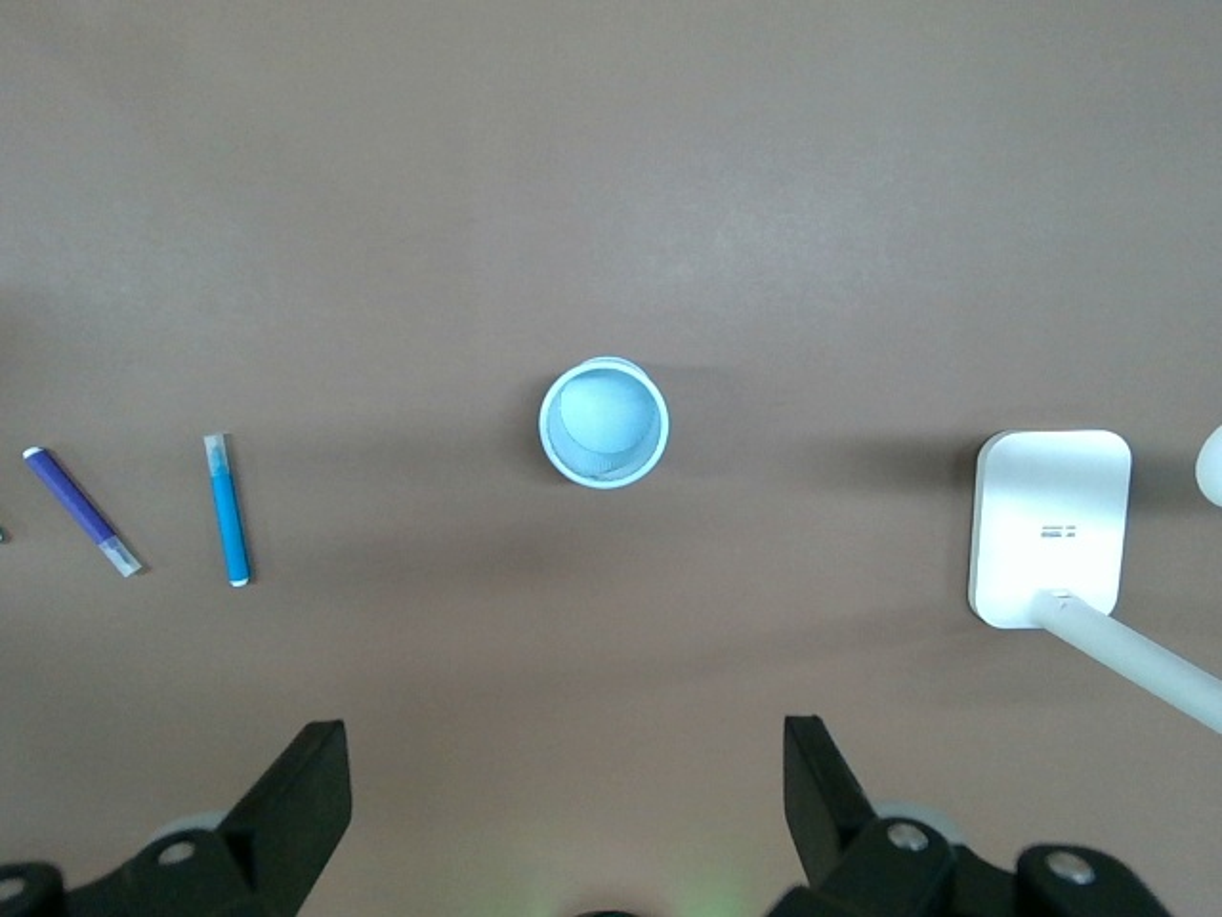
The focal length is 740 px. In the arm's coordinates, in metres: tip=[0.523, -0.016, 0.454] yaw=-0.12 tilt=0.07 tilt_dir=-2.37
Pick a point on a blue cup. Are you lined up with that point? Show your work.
Blue cup: pixel (604, 419)
Going straight down, the gripper lands at: (620, 442)
Error right in the image ≈ -0.013 m
Error up in the image ≈ 0.020 m
Image right, in the arm's axes = (cos(yaw), sin(yaw)) = (cos(-0.12), sin(-0.12)) = (0.993, -0.120)
Image up, in the arm's axes = (-sin(yaw), cos(yaw)) = (0.120, 0.993)
Move = error right × image right + error up × image up = -0.013 × (0.993, -0.120) + 0.020 × (0.120, 0.993) = (-0.011, 0.021) m
Goal = tip + move = (0.523, -0.016) + (-0.011, 0.021) = (0.512, 0.005) m
Length of the move = √((-0.011)² + 0.021²) = 0.024 m
Lined up (within 0.02 m)? 0.024 ≥ 0.02, so no
